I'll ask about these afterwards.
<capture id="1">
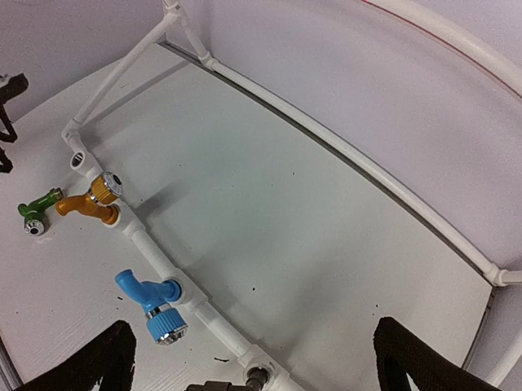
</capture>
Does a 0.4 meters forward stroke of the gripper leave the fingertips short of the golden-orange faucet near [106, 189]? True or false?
false
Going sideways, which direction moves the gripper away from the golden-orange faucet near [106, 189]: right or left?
right
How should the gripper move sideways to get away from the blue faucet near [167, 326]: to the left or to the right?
right
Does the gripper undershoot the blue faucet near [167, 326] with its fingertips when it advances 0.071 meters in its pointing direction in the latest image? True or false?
true
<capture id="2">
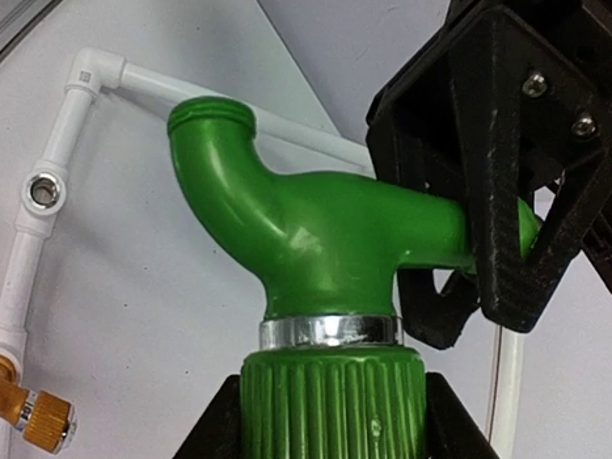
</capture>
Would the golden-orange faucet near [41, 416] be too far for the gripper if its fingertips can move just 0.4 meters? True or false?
false
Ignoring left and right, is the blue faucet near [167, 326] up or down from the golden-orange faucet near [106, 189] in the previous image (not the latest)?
down
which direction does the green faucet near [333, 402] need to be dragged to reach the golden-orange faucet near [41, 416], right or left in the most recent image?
left
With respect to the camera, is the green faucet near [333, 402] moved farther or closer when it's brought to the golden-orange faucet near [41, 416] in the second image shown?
farther
